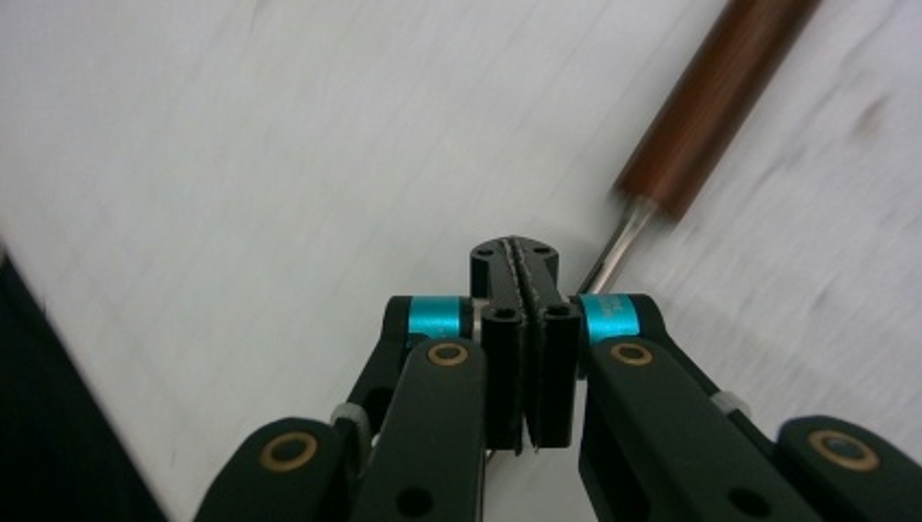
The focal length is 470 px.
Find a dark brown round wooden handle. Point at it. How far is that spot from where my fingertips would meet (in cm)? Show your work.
Where the fingertips would meet: pixel (498, 296), depth ~ 11.2 cm
Dark brown round wooden handle: pixel (751, 38), depth ~ 10.8 cm
Forward = object depth - fingertip depth = 10.8 - 11.2 = -0.4 cm
Right of the fingertips ~ 5.8 cm
Down from the fingertips ~ -6.0 cm
Total distance = sqrt(forward**2 + right**2 + down**2) = sqrt((-0.4)**2 + 5.8**2 + (-6.0)**2) = 8.4 cm
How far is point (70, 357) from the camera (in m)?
0.194
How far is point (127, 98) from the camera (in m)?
0.208
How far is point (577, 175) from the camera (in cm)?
12.7
